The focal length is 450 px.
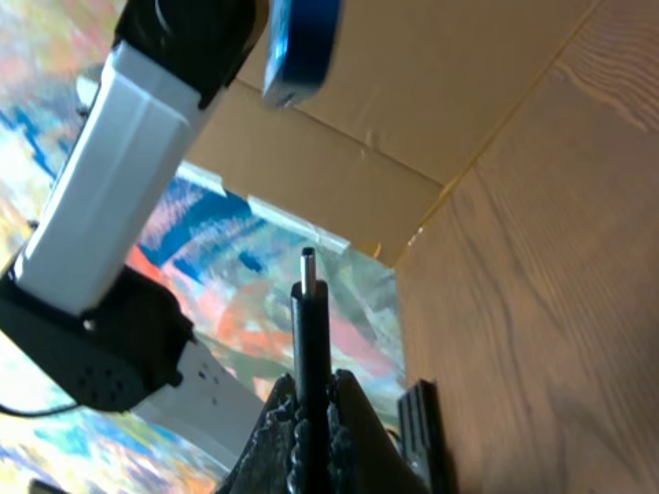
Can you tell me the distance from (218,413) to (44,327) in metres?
0.153

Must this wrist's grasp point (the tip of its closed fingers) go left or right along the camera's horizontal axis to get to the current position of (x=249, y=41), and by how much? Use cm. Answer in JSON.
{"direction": "left", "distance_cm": 3.4}

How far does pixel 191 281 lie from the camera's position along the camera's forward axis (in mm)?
1009

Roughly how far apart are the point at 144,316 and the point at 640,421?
0.384 meters

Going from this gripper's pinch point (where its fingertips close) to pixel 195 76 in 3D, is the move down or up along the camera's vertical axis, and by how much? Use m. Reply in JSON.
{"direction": "up", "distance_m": 0.119}

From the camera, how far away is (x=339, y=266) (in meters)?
0.979

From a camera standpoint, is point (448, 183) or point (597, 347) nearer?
point (597, 347)

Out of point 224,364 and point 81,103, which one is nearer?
point 81,103

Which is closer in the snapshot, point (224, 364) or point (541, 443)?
point (541, 443)

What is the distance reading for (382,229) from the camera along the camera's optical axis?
92.7 cm

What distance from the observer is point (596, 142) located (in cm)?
53.4

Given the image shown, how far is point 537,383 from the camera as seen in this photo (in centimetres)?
45.7

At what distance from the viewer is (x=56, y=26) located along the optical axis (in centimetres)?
76.5

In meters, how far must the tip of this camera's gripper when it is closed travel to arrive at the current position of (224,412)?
0.304

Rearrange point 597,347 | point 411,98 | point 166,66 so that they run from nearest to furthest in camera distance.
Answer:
1. point 166,66
2. point 597,347
3. point 411,98

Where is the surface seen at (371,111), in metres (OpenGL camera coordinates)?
(0.073, 0.238, -0.787)

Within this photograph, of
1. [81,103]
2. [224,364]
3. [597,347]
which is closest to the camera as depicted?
[597,347]

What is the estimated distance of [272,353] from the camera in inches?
43.51

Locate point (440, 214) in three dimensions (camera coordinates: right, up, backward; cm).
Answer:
(20.6, 6.1, -84.9)

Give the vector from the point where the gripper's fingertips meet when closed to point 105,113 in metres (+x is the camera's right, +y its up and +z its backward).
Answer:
(-0.111, 0.104, -0.129)

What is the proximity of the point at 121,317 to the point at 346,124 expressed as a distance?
59.0cm

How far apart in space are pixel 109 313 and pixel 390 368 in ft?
2.803

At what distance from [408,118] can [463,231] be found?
220 millimetres

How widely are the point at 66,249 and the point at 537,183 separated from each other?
22.15 inches

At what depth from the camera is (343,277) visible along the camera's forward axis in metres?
0.987

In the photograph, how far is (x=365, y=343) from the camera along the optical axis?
1.044 metres

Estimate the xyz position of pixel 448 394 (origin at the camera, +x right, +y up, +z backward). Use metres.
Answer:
(0.151, -0.189, -0.580)
